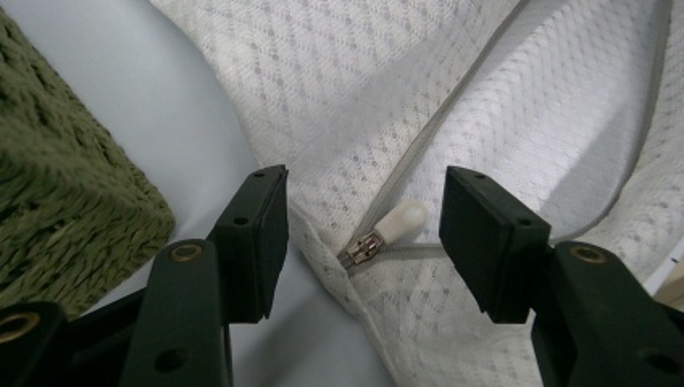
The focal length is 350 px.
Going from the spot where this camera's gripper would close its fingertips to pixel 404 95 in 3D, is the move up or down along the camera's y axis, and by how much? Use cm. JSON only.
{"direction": "up", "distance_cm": 4.2}

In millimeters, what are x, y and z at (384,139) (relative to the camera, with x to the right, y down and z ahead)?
(17, -21, 137)

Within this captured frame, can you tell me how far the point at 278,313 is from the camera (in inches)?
4.67

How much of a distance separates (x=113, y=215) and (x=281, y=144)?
0.059m

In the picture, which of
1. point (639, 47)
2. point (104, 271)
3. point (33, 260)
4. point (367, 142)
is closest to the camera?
point (33, 260)

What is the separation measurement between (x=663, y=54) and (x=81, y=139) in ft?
0.771

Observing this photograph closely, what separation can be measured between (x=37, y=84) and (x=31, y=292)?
0.057 meters

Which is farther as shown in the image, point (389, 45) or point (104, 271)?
point (389, 45)

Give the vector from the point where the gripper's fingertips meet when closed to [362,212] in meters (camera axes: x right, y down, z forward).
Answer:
(-0.003, 0.004, 0.009)

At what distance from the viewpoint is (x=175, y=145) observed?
5.11 inches

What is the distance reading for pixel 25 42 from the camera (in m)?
0.118

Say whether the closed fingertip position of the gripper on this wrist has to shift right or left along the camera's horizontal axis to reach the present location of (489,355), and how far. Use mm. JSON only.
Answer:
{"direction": "right", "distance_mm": 35}

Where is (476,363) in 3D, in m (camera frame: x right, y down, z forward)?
(0.041, 0.051, 0.105)

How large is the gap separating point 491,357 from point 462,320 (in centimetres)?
1.3

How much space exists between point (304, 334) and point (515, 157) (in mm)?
105

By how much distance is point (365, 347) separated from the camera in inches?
4.57

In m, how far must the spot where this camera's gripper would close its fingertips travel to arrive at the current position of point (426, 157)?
0.034

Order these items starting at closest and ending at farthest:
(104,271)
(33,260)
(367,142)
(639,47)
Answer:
(33,260), (104,271), (367,142), (639,47)

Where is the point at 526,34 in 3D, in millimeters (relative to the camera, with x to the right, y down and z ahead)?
(81, -70, 153)

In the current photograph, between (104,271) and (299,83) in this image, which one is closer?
(104,271)

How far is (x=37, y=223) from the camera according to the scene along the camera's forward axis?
6.7 centimetres

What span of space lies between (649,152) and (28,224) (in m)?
0.208

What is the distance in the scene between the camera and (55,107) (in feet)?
0.299

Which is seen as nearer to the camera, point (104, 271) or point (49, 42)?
point (104, 271)

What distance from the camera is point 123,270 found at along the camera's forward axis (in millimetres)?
109

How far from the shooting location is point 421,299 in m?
0.110

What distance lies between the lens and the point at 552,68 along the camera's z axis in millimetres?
152
